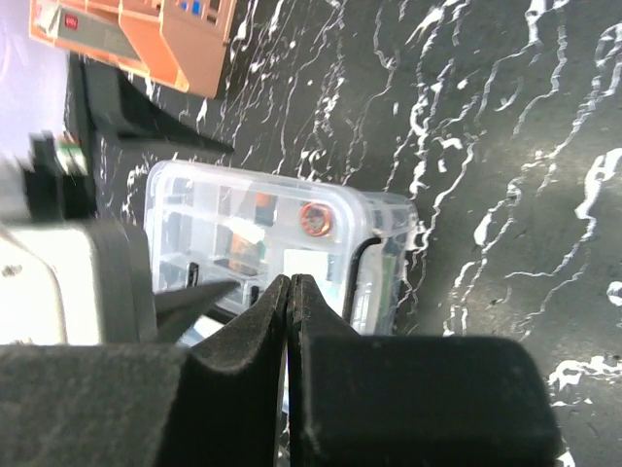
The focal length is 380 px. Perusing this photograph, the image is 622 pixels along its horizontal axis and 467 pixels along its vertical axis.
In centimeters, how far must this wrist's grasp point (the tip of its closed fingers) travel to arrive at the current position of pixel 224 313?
17.4

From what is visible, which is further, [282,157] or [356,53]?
[282,157]

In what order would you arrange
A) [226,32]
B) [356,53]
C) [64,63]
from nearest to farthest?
[356,53]
[226,32]
[64,63]

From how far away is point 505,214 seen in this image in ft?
1.002

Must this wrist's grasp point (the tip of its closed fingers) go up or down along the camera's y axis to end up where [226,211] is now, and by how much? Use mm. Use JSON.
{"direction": "up", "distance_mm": 37}

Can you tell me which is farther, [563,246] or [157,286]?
[157,286]

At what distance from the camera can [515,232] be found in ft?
0.992

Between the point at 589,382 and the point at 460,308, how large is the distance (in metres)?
0.104

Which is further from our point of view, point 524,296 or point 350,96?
point 350,96

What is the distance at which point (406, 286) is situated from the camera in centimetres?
35.8

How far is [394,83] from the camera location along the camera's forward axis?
348 mm

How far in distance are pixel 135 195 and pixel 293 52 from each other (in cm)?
34.7

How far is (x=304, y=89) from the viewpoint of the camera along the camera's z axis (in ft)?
1.324

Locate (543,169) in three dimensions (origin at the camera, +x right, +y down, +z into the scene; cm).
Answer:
(17.6, -5.1, 28.7)

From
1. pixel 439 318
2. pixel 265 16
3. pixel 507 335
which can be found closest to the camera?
pixel 507 335

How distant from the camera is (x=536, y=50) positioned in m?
0.283

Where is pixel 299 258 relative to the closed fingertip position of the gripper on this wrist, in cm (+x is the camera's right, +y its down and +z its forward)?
(0.0, -0.1, 12.7)

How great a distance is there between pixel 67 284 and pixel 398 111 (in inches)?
12.39

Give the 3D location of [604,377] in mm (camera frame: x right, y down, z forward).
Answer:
(215, 102, 277)

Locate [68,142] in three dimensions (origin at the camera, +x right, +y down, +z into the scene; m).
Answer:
(-0.094, -0.037, 0.147)

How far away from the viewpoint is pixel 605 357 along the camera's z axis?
0.276 metres

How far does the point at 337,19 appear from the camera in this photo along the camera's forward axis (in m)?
0.374

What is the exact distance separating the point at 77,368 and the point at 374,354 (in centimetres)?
2.5

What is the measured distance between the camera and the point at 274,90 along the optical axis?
426 mm

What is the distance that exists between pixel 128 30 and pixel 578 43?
45.2cm

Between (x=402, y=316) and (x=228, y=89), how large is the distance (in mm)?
333

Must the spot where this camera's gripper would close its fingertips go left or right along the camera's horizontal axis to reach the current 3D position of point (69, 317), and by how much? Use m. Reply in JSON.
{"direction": "left", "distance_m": 0.055}
